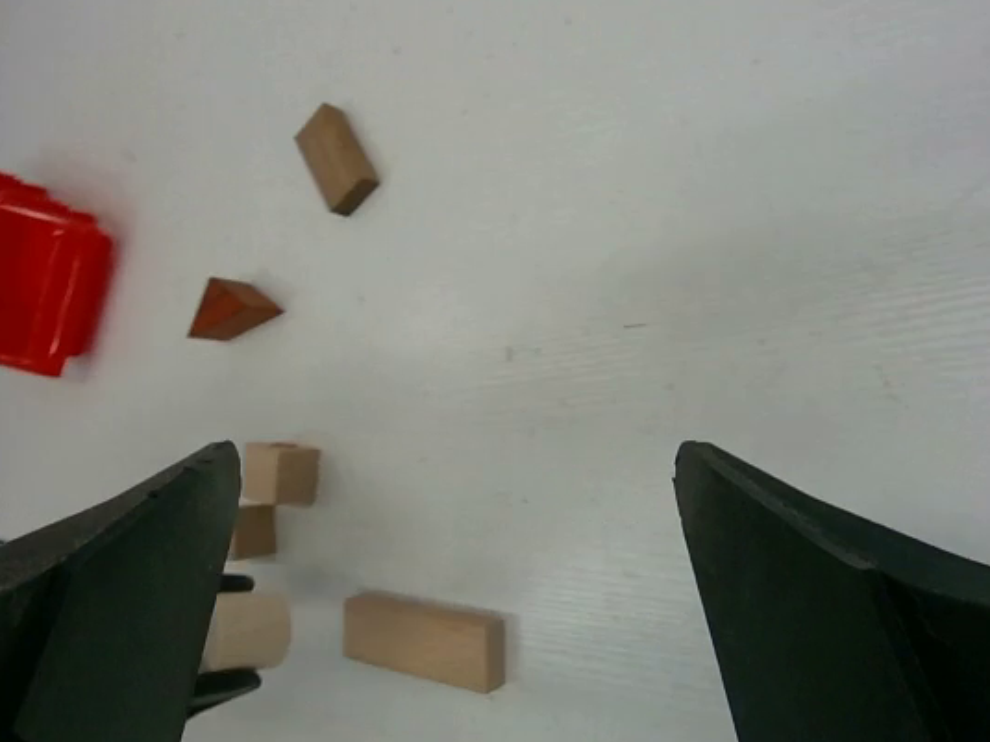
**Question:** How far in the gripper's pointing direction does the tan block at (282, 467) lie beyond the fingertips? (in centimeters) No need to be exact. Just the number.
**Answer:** 12

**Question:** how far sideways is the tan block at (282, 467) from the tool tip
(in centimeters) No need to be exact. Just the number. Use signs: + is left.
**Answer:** +10

